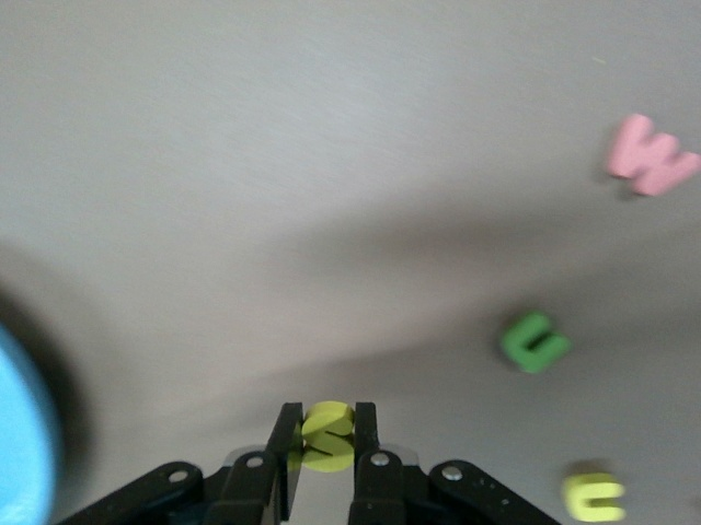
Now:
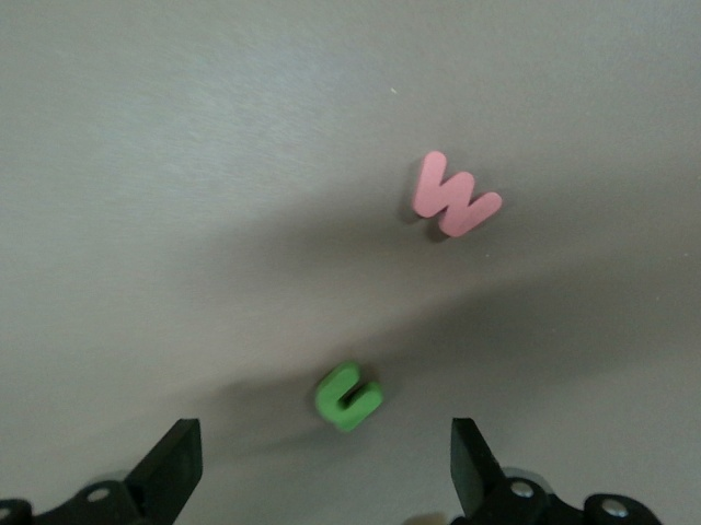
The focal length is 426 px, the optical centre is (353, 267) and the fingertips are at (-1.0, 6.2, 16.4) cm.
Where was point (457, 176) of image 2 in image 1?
[659, 138]
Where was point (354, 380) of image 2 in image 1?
[542, 325]
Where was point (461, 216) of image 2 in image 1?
[663, 176]
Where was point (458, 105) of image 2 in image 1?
[663, 68]
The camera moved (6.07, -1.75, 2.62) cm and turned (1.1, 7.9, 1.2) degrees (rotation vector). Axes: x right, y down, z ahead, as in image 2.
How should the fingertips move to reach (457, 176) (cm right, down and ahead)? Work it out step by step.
Match in image 1: (659, 138)
Lens distortion: small
Corrected for the turn = (659, 138) rotated by (-1.1, -7.9, -1.2) degrees = (574, 152)
Parallax in x = 574 - 457 = 117 px
Pixels from centre = 574 - 353 = 221 px
Depth = (focal length * move right - pixels from centre * move ahead) / parallax = (426 * 6.07 - 221 * 2.62) / 117 = (2585.82 - 579.02) / 117 = 2006.8 / 117 = 17.2 cm
Right of the camera = (x - centre x) * depth / focal length = (457 - 353) * 17.2 / 426 = 4.2 cm
Down from the camera = (y - centre y) * depth / focal length = (176 - 267) * 17.2 / 426 = -3.7 cm
Offset = (right, down, depth) - fingertips = (4.2, -3.7, 17.2) - (-1.0, 6.2, 16.4) = (5.2, -9.9, 0.8) cm
Would the fingertips close on that exact spot? no
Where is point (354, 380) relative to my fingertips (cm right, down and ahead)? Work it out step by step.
Match in image 1: (542, 325)
Lens distortion: small
Corrected for the turn = (542, 325) rotated by (-1.1, -7.9, -1.2) degrees = (477, 327)
Parallax in x = 477 - 354 = 123 px
Pixels from centre = 477 - 353 = 124 px
Depth = (focal length * move right - pixels from centre * move ahead) / parallax = (426 * 6.07 - 124 * 2.62) / 123 = (2585.82 - 324.88) / 123 = 2260.94 / 123 = 18.4 cm
Right of the camera = (x - centre x) * depth / focal length = (354 - 353) * 18.4 / 426 = 0.0 cm
Down from the camera = (y - centre y) * depth / focal length = (380 - 267) * 18.4 / 426 = 4.9 cm
Offset = (right, down, depth) - fingertips = (0.0, 4.9, 18.4) - (-1.0, 6.2, 16.4) = (1.0, -1.3, 2.0) cm
Would the fingertips close on that exact spot? no
